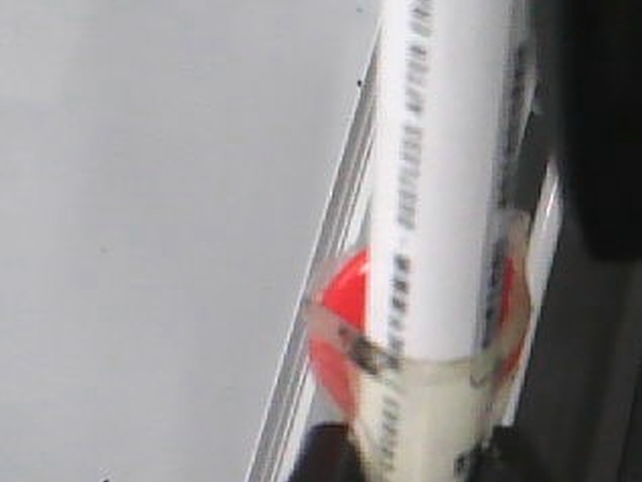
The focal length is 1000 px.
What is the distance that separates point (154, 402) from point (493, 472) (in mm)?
144

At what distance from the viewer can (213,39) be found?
0.232 m

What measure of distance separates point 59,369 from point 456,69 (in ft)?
0.473

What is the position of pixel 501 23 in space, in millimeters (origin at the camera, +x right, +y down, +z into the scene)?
(17, -21, 93)

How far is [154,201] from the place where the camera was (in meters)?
0.226

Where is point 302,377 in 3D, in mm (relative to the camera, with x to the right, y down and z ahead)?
(-5, 36, 263)

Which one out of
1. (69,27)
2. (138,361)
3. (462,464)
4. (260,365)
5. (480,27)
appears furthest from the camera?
(260,365)

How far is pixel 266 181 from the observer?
0.815 ft

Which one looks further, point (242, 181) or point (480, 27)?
point (242, 181)

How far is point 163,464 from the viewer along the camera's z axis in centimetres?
23.7

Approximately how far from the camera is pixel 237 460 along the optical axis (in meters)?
0.253

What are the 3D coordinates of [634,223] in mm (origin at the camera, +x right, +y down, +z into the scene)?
(25, -1, 77)

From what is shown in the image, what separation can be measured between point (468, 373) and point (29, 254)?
0.400 ft

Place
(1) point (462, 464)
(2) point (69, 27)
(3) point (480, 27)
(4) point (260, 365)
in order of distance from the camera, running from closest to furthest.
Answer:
(3) point (480, 27)
(1) point (462, 464)
(2) point (69, 27)
(4) point (260, 365)

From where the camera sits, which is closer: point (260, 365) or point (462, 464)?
point (462, 464)

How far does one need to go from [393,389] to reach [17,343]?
0.118 meters

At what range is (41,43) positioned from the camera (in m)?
0.202

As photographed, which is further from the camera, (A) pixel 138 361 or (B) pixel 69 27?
(A) pixel 138 361

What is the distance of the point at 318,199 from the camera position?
0.262m

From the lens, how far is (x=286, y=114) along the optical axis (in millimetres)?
251

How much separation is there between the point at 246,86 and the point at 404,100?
0.148 meters

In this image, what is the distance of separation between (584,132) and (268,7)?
181mm

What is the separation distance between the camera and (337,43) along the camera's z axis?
0.260 metres
